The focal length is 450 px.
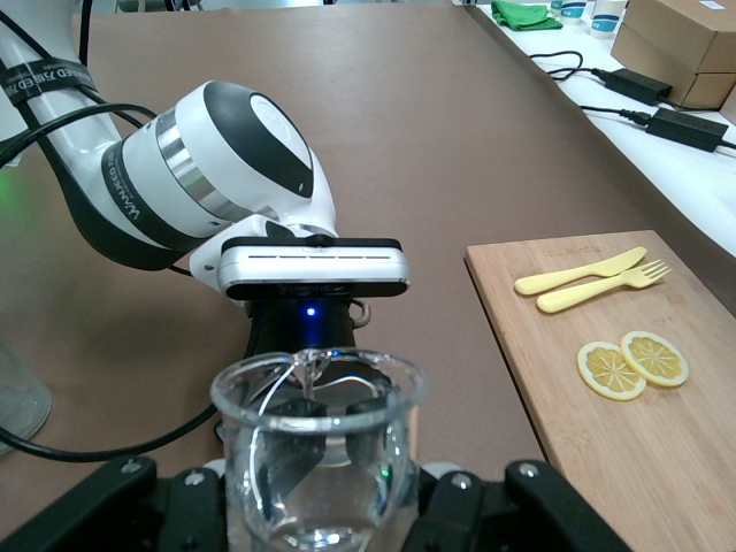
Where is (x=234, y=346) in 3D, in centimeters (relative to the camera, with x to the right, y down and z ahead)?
(-13.5, 6.8, 43.6)

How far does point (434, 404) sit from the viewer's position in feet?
1.291

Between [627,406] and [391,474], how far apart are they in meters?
0.338

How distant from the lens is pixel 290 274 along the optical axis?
0.226 m

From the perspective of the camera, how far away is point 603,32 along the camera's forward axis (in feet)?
3.516

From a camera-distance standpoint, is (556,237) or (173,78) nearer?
(556,237)

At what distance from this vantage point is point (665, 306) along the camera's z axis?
17.76 inches

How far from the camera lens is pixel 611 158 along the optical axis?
683 millimetres

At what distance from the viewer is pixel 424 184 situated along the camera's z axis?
2.063ft

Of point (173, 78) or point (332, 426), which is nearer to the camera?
point (332, 426)

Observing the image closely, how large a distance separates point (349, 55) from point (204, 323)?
0.761 m

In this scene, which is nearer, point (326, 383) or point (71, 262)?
point (326, 383)

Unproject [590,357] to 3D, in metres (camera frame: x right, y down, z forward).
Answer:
(0.200, 0.073, 0.404)

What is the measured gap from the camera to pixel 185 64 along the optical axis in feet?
3.082

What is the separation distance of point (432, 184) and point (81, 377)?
47.5 cm

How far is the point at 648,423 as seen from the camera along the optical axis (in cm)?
36.2

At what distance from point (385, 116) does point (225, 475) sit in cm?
74.1

